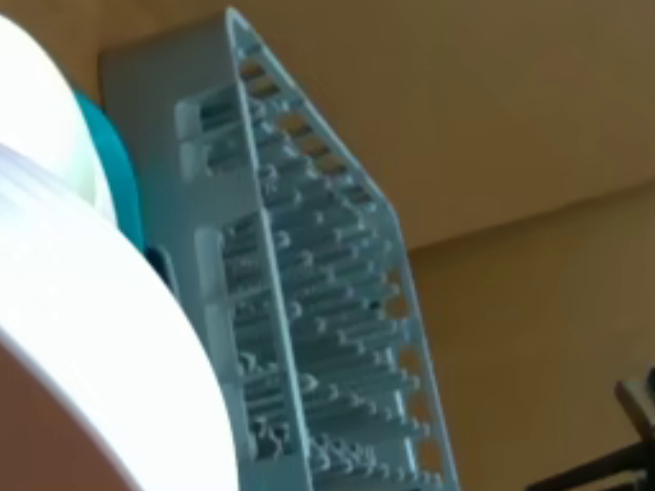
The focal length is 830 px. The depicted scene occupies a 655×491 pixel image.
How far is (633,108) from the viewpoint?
1.03m

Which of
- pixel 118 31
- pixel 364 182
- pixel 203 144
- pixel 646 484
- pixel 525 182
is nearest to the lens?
pixel 646 484

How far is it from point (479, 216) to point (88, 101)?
2.530ft

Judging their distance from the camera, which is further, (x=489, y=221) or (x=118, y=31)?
(x=489, y=221)

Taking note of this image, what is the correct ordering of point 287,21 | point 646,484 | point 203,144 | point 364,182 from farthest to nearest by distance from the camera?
point 364,182 → point 287,21 → point 203,144 → point 646,484

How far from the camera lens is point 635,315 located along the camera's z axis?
116.3cm

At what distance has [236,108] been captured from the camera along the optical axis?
56.1 cm

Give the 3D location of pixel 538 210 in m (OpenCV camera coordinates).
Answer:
(0.293, -0.047, 1.215)

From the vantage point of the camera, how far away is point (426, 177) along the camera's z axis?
1.09m

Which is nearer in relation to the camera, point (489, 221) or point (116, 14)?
point (116, 14)

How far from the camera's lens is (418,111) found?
0.96m

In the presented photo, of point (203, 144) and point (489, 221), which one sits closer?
point (203, 144)

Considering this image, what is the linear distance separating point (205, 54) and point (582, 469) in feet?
1.17

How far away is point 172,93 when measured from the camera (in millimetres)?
575

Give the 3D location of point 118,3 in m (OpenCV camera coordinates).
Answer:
(-0.168, -0.194, 0.663)

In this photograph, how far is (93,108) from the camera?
529 millimetres

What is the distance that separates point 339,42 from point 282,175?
19.1 centimetres

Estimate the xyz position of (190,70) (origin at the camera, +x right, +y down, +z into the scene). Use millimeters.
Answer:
(-96, -121, 578)

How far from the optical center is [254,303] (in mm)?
517

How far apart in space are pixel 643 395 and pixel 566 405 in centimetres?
64.3

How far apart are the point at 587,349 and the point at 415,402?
348 mm

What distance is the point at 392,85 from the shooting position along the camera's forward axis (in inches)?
35.74

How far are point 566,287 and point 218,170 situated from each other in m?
0.78
